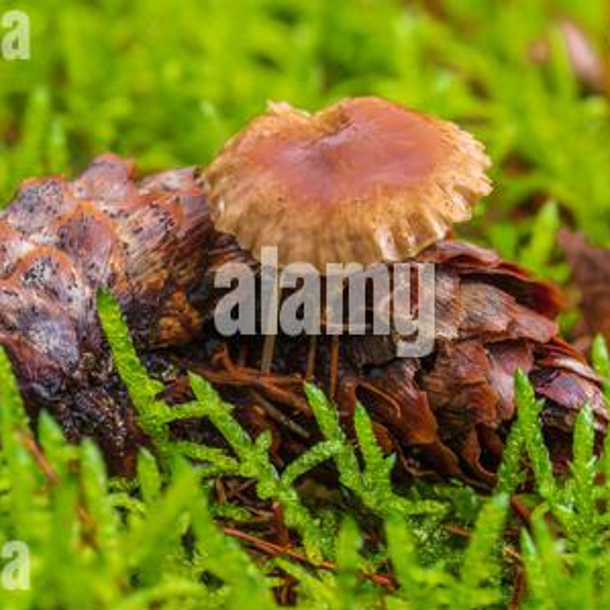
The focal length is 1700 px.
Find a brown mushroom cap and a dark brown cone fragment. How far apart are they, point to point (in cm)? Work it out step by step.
Brown mushroom cap: pixel (345, 182), depth ~ 13.8 cm
Dark brown cone fragment: pixel (176, 333), depth ~ 14.7 cm
Offset in the image plane ~ 1.9 cm
Depth offset = 14.7 - 13.8 = 0.9 cm
Distance = sqrt(offset in the image plane**2 + depth offset**2) = sqrt(1.9**2 + 0.9**2) = 2.1 cm
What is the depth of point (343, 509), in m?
0.151
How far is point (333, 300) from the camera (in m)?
0.143
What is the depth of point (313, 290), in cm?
14.3
